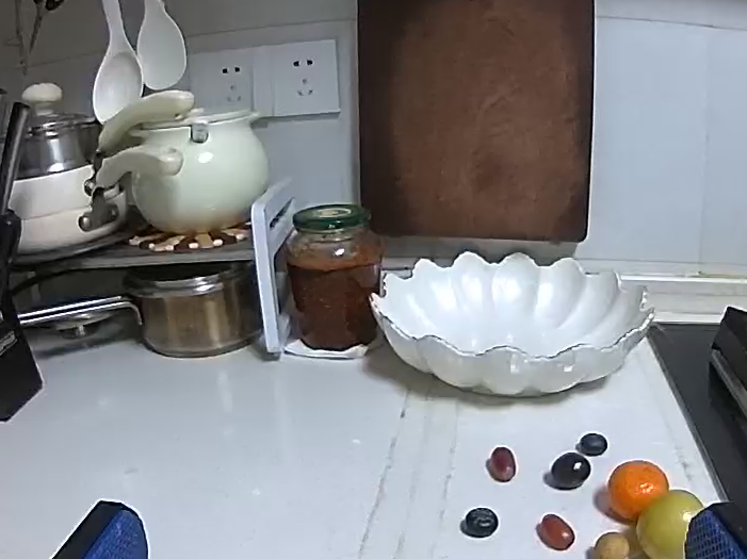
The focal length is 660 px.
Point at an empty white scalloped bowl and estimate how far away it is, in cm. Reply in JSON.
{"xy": [512, 322], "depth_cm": 74.9}
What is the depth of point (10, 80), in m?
0.699
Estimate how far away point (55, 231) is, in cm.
63.7
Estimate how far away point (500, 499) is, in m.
0.459
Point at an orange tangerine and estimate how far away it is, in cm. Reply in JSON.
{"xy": [637, 487], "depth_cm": 41.6}
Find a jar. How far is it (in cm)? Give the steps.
Pixel: (330, 290)
Endpoints: (287, 281), (379, 281)
Size in pixels = 379 - 287 = 92 px
Physical size ~ 9.7 cm
Distance from the camera = focal length * physical size / size in pixels = 660 * 9.7 / 92 = 69.6 cm
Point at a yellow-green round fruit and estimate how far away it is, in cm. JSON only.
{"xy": [671, 526], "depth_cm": 36.5}
